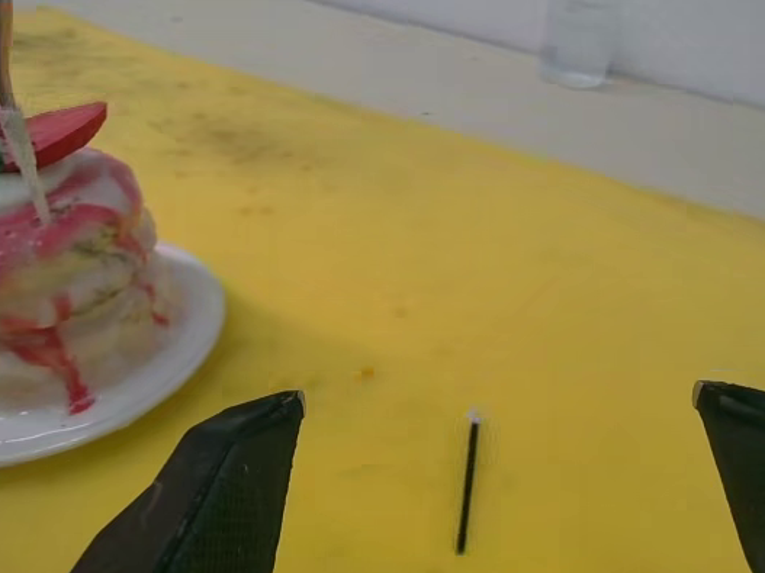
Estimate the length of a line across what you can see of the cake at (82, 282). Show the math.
True size ≈ 8.6 cm
Edges: (82, 138), (82, 412)
Apparent size = 412 − 138 = 274 px
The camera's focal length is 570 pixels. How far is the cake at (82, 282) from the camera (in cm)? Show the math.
Distance from the camera = focal length × true size / apparent size = 570 × 8.6 / 274 = 17.9 cm
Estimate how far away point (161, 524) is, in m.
0.061
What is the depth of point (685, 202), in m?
0.343
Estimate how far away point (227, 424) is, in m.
0.078
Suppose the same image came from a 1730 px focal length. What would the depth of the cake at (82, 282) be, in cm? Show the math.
Distance from the camera = focal length × true size / apparent size = 1730 × 8.6 / 274 = 54.3 cm
